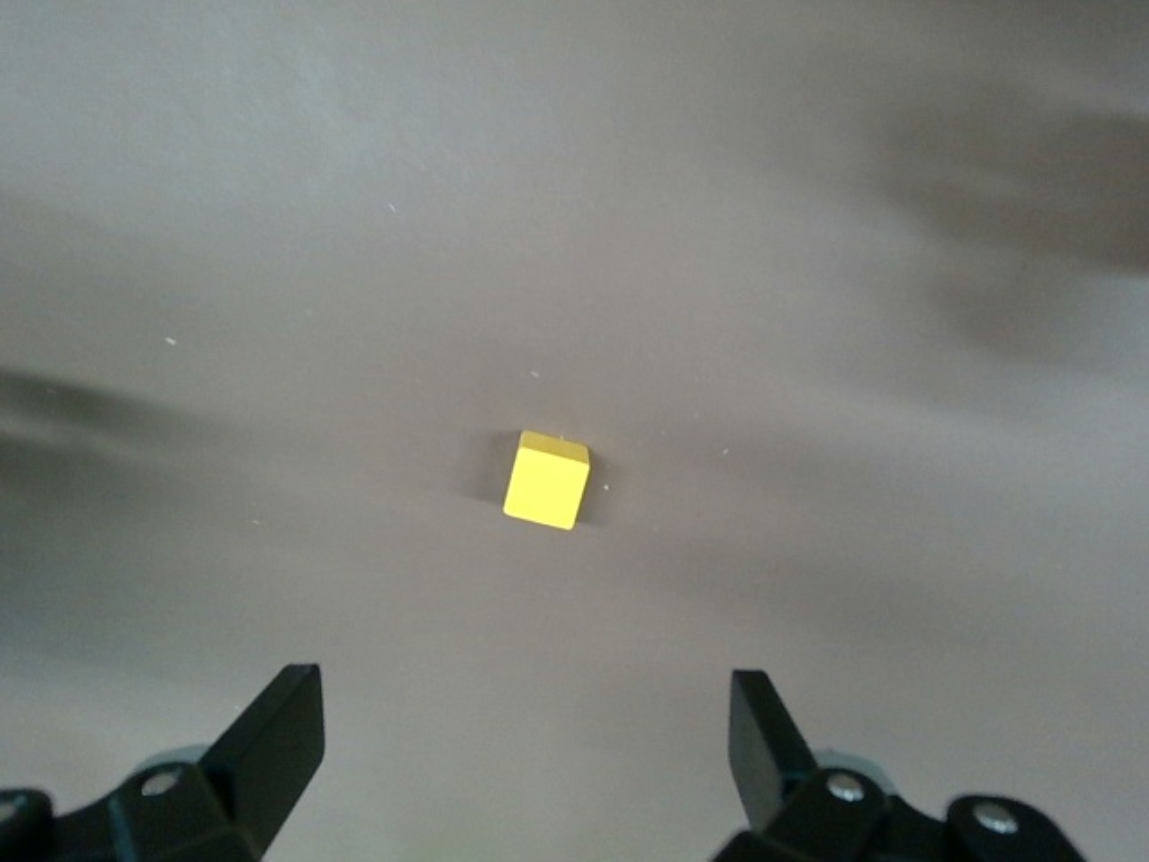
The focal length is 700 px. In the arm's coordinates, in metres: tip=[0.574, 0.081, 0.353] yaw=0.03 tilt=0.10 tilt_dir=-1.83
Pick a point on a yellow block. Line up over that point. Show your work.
Yellow block: at (546, 480)
Where the gripper would land: (573, 410)
Error right in the picture: about -0.017 m
Error up in the picture: about -0.040 m
Picture right, in the arm's axes = (cos(yaw), sin(yaw)) = (cos(0.03), sin(0.03)) = (1.000, 0.030)
Picture up, in the arm's axes = (-sin(yaw), cos(yaw)) = (-0.030, 1.000)
Move = error right * picture right + error up * picture up = -0.017 * (1.000, 0.030) + (-0.040) * (-0.030, 1.000) = (-0.016, -0.041) m
Goal = tip + move = (0.574, 0.081) + (-0.016, -0.041) = (0.558, 0.040) m
Distance to move = sqrt((-0.016)^2 + (-0.041)^2) = 0.044 m
Already lined up (within 0.02 m)? 0.044 >= 0.02, so no
